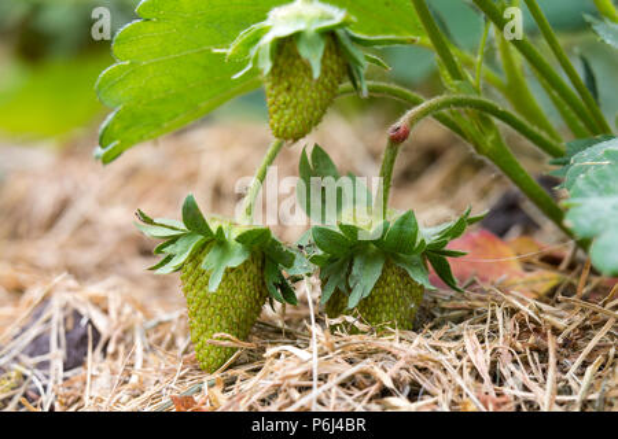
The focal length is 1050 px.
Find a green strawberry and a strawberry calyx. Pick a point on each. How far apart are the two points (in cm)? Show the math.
Green strawberry: at (220, 275), depth ≈ 21.0 cm
Strawberry calyx: at (371, 239), depth ≈ 21.2 cm
Gap in the image plane ≈ 3.1 cm
Depth gap = 21.2 - 21.0 = 0.2 cm
Total distance = √(gap in the image plane² + depth gap²) = √(3.1² + 0.2²) = 3.1 cm
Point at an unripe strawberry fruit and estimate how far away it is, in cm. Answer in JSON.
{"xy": [221, 305], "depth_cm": 21.7}
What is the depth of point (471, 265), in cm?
26.5
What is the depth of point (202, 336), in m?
0.22
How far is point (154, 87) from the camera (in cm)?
24.7
